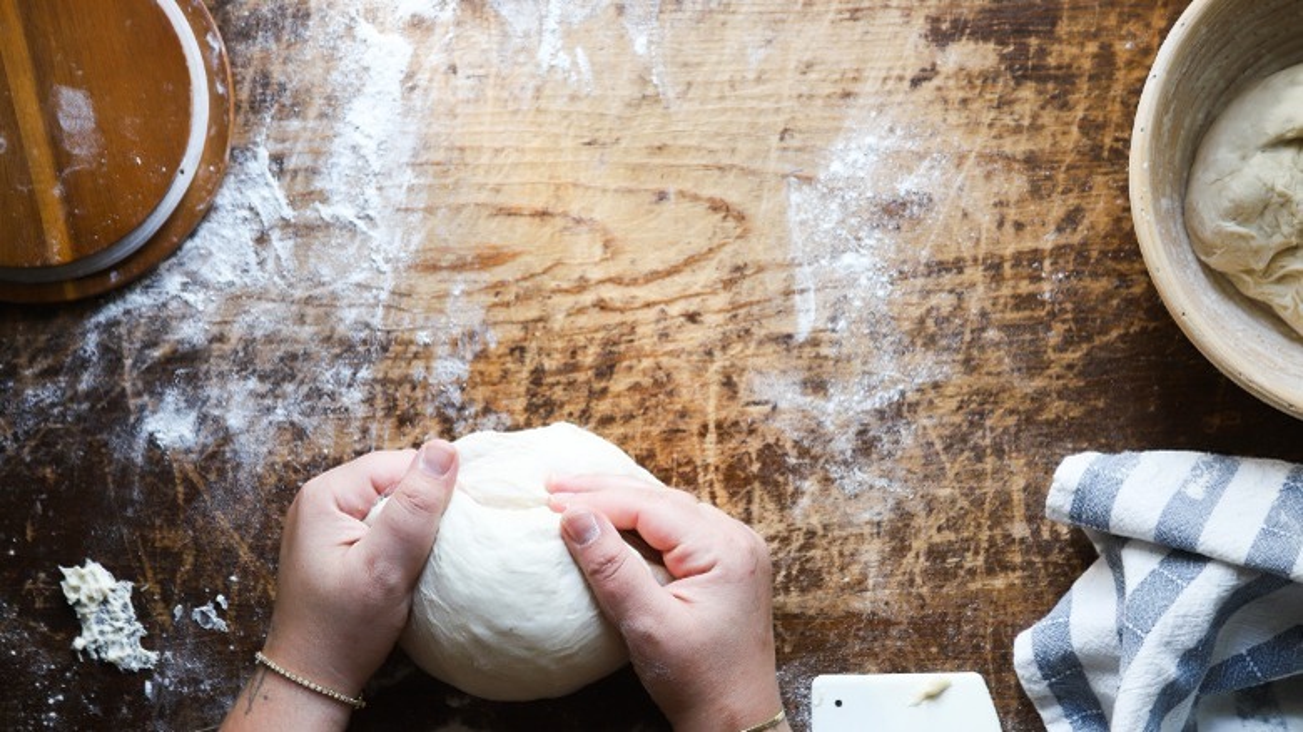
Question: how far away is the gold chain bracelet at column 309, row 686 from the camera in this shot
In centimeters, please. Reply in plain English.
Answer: 78.6 cm.

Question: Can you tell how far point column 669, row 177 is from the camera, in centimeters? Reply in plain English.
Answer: About 84.6 cm.

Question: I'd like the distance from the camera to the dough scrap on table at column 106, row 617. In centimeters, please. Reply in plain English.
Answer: Depth: 83.9 cm.

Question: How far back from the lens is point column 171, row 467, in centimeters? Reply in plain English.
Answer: Point column 171, row 467 sits about 84.5 cm away.

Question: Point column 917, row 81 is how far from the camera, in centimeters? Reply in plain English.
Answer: That's 84.9 cm.

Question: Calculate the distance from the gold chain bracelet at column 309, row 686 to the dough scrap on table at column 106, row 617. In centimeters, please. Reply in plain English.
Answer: The distance is about 13.1 cm.

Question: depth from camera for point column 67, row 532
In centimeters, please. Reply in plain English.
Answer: Somewhere near 84.3 cm.

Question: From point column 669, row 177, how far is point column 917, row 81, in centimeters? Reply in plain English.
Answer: roughly 14.1 cm

